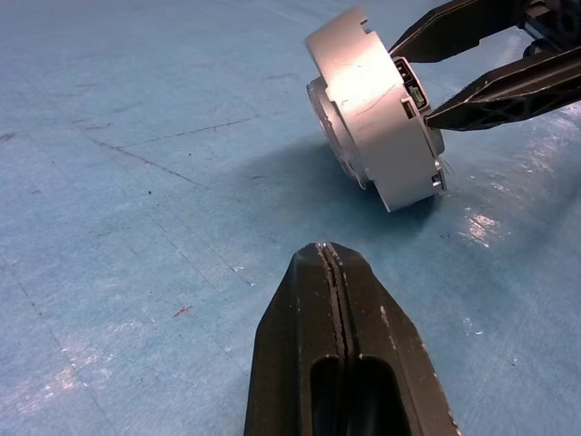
Q1. In the actual world, the spot at (202, 378) is how far from the spot at (181, 120)? Tell me briefly.
A1. About 16.8 cm.

Q2. Distance from camera: which is greater, the spot at (92, 274) or the spot at (202, 378)? Answer in a sentence.
A2. The spot at (92, 274) is further away.

Q3. What is the Euclidean distance between the spot at (171, 420) and the spot at (72, 280)? Tell me briefly.
A3. Just about 6.7 cm.

Q4. Of the two, the spot at (231, 63) and the spot at (171, 420), which one is farther back? Answer in a sentence.
A4. I'd go with the spot at (231, 63).

Q5. How far is the spot at (553, 87) from me, looking through this camera? Answer in a sentence.
A5. The depth is 13.4 cm.

Q6. camera to the spot at (72, 280) longer than camera to the spot at (181, 120)? Yes or no?
A6. No.

